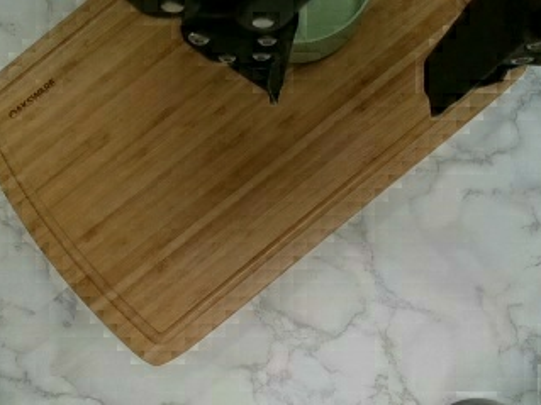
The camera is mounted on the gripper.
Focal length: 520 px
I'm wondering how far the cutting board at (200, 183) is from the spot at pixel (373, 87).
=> 6.5 inches
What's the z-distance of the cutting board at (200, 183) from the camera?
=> 17.2 inches
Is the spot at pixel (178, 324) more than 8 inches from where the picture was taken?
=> yes
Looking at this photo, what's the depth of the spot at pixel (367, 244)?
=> 17.3 inches
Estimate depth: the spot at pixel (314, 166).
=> 17.1 inches
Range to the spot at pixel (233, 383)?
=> 17.0 inches
